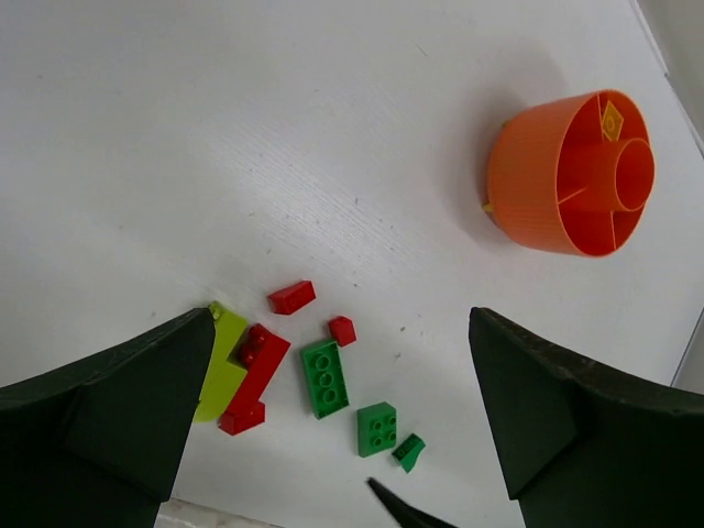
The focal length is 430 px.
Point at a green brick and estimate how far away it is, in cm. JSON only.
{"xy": [375, 420], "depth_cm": 38.9}
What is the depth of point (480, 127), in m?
0.426
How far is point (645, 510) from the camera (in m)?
0.065
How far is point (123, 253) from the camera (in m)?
0.285
